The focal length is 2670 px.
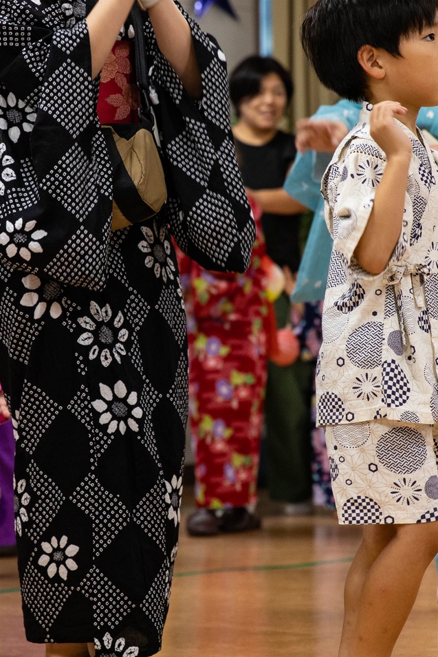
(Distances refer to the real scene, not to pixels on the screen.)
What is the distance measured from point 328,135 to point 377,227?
1.43m

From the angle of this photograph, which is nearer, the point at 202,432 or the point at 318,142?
the point at 318,142

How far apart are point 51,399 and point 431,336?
1.94 ft

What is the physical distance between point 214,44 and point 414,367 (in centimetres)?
72

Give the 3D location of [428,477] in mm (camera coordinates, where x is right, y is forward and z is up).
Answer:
(314, 3994, -223)

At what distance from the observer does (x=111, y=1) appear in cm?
403

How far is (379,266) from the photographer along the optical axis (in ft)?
12.9

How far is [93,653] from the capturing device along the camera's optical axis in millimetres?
4392

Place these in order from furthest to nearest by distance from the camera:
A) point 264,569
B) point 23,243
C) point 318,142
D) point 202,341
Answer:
1. point 202,341
2. point 264,569
3. point 318,142
4. point 23,243

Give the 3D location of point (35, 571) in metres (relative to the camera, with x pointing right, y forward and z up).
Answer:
(-0.28, 4.13, -0.37)

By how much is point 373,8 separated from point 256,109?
5219mm

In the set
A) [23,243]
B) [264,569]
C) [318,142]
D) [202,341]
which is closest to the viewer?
[23,243]

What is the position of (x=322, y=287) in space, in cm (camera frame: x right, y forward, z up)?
(24, 621, 10)

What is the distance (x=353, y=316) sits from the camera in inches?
159

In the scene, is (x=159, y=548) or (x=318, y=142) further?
(x=318, y=142)

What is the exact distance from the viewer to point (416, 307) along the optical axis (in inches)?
160

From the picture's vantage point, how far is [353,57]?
421 centimetres

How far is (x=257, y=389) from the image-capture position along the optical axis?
889 cm

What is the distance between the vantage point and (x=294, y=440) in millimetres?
9667

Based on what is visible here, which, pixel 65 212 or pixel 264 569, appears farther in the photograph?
pixel 264 569

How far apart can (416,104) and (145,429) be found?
0.67 metres

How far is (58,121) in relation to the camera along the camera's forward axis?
13.0 feet

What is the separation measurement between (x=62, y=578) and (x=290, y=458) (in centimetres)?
559
